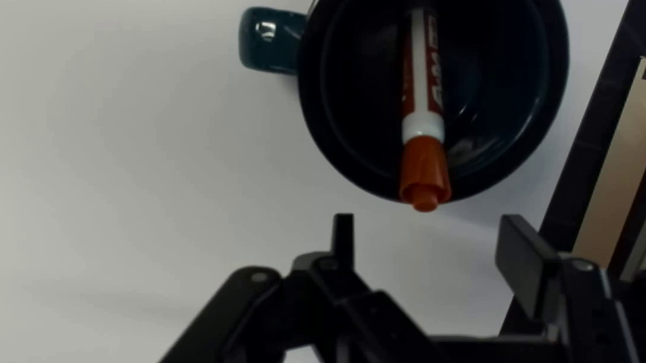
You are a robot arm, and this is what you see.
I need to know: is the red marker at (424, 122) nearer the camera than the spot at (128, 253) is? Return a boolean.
true
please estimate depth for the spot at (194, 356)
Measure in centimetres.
8.9
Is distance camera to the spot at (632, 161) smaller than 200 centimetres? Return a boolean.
true
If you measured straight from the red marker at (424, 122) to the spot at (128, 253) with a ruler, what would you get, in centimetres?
21.6
